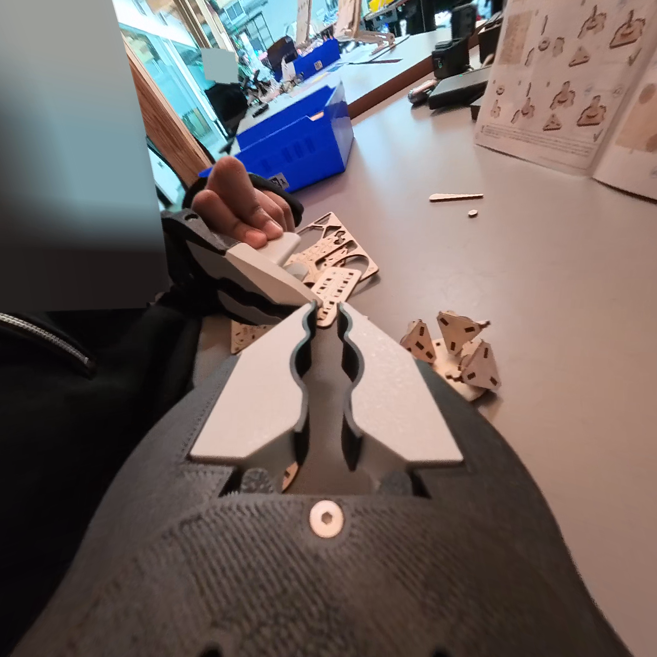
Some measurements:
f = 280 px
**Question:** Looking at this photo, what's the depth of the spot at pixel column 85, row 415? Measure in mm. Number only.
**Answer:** 213

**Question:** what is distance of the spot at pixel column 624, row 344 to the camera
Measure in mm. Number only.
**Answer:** 159

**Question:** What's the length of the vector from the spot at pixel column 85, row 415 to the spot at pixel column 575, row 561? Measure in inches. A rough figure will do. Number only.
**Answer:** 12

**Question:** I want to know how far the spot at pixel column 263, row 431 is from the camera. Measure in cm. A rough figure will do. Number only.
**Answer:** 7

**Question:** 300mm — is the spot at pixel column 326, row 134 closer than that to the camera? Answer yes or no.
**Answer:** No

